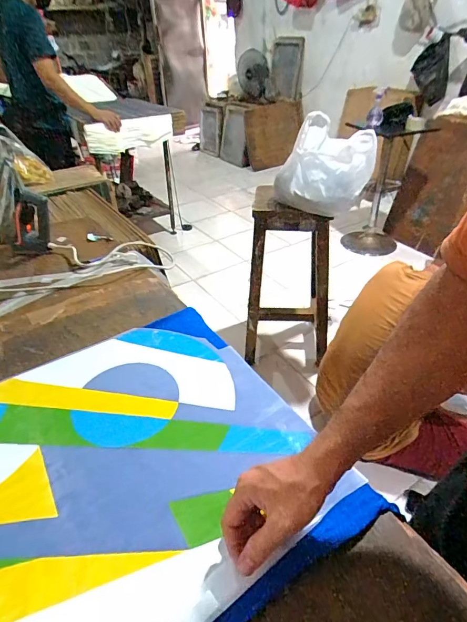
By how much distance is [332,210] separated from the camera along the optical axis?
134.7 cm

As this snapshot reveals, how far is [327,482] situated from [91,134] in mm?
2261

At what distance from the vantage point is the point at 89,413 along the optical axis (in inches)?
22.85

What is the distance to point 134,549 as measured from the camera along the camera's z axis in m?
0.429

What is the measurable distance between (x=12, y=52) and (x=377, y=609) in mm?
2856

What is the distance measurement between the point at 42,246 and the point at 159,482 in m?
0.755

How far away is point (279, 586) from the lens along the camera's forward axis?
0.391 m

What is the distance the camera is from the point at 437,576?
1.312ft

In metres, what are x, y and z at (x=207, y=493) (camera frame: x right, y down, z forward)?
(-0.032, 0.226, 0.477)

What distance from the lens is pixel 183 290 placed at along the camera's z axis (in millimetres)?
2361

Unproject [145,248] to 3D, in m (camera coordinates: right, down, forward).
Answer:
(-0.234, -0.167, 1.023)

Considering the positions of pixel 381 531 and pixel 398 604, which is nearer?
pixel 398 604

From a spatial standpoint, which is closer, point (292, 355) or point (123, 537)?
point (123, 537)

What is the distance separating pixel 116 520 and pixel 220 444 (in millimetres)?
158

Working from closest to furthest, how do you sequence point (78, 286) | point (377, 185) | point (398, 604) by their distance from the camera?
1. point (398, 604)
2. point (78, 286)
3. point (377, 185)

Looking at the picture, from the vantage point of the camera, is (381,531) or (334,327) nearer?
(381,531)

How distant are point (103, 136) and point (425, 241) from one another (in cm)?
204.7

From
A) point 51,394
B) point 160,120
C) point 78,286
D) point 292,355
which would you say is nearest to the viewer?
point 51,394

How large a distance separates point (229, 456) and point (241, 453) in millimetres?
18

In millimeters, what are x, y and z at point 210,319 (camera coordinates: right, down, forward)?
(-122, 44, 2062)

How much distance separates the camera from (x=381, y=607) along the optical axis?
1.251 feet

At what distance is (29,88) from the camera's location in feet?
7.654

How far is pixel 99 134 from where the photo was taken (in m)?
2.113
